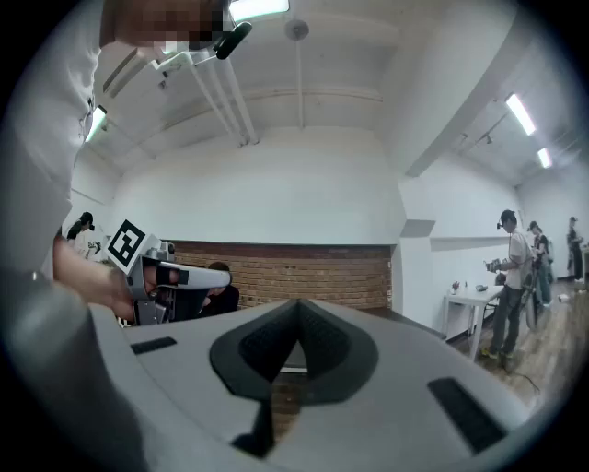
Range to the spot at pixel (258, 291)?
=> I'd say 4.4 feet.
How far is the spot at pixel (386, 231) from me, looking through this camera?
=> 4.3 feet, roughly.
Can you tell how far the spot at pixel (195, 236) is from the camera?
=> It's roughly 4.5 feet from the lens.
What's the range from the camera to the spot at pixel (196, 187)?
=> 5.1 feet or so.
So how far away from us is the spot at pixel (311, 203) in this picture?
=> The camera is 4.6 feet from the spot at pixel (311, 203).
